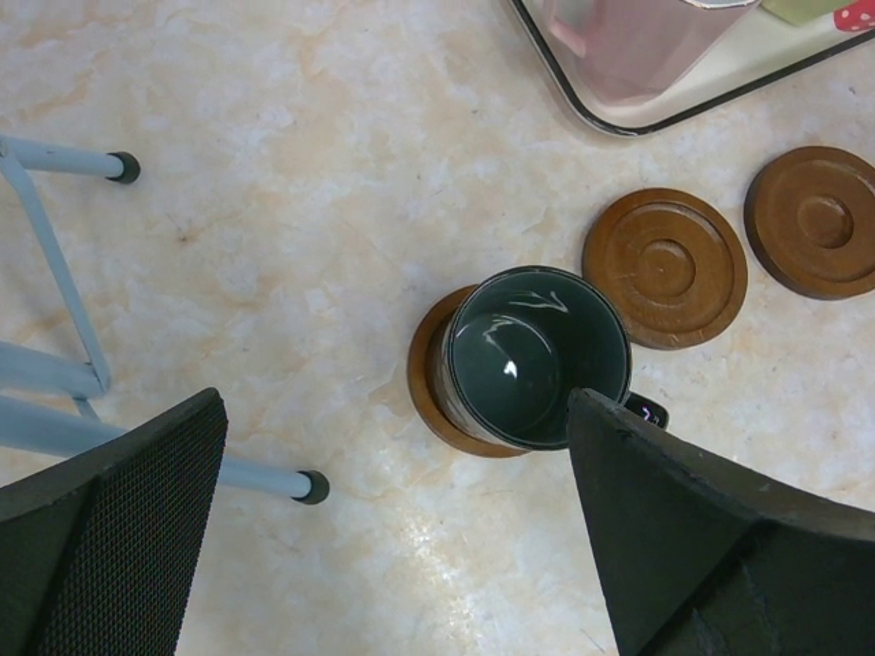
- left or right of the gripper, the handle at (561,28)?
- right
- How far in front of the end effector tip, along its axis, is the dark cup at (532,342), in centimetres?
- approximately 15.0 cm
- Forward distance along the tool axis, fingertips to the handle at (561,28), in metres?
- approximately 0.296 m
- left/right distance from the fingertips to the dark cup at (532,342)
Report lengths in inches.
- right: 3.4 in
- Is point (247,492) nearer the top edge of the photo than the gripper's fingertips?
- no
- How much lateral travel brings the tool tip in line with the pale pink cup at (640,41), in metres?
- right: 0.143 m
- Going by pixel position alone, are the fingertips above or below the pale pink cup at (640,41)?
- below
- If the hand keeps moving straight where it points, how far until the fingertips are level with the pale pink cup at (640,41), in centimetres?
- approximately 26.8 cm
